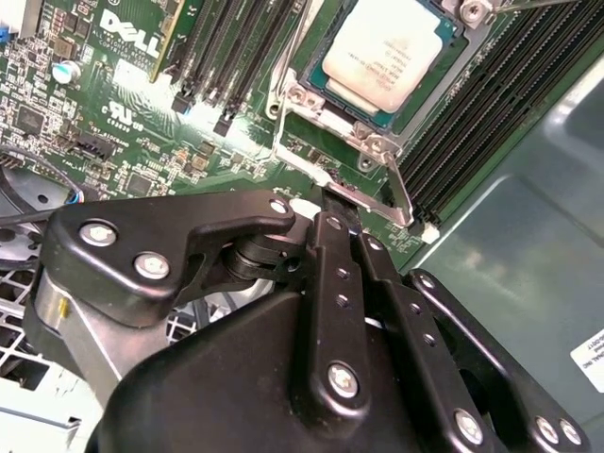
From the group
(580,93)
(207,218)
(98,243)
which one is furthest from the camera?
(580,93)

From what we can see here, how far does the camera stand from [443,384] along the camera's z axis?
0.235 ft

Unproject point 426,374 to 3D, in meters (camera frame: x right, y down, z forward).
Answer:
(0.025, 0.029, 0.073)

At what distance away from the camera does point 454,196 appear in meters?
0.210

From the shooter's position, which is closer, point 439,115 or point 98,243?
point 98,243

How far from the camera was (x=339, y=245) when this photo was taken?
11.0 cm

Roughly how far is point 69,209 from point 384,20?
145 mm

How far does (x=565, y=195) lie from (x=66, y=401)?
253 mm

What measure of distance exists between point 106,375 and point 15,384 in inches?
6.32

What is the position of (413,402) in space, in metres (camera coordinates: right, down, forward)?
(0.022, 0.034, 0.072)

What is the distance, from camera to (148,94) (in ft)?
0.588

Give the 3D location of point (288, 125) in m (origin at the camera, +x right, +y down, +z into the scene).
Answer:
(-0.006, -0.050, 0.189)

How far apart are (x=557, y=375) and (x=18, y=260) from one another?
27.9cm

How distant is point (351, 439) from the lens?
61 millimetres

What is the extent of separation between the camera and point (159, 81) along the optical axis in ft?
0.521

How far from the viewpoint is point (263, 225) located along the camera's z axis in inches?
4.16

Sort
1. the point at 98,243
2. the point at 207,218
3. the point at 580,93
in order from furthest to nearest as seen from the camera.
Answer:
the point at 580,93 > the point at 207,218 > the point at 98,243

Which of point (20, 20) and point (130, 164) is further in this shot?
point (130, 164)

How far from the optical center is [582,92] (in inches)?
7.08

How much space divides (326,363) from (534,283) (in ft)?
0.434

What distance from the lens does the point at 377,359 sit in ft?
0.270

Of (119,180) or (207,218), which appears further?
(119,180)

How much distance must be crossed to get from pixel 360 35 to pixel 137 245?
13.5 centimetres
